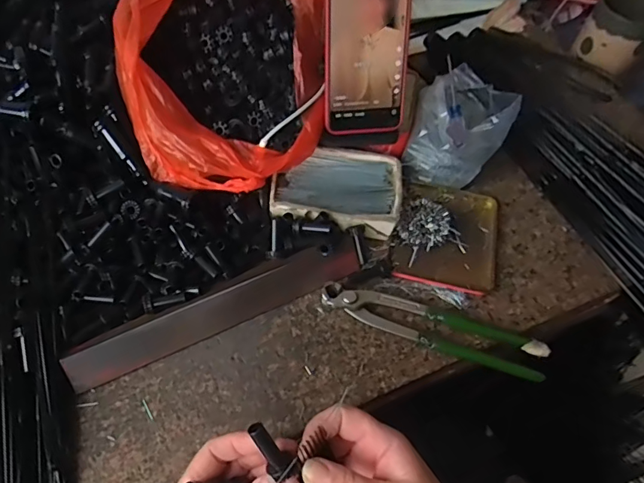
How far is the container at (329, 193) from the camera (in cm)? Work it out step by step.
Edge pixels: (272, 180), (401, 206)
True size ≈ 13.6 cm
Apparent size = √((401 - 272)² + (206 - 180)²) = 132 px
Focal length ≈ 470 px
Depth = focal length · true size / apparent size = 470 · 13.6 / 132 = 48.4 cm
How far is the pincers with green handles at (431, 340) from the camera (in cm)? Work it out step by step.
Edge pixels: (324, 287), (543, 357)
True size ≈ 20.8 cm
Apparent size = √((543 - 324)² + (357 - 287)²) = 230 px
Depth = focal length · true size / apparent size = 470 · 20.8 / 230 = 42.5 cm
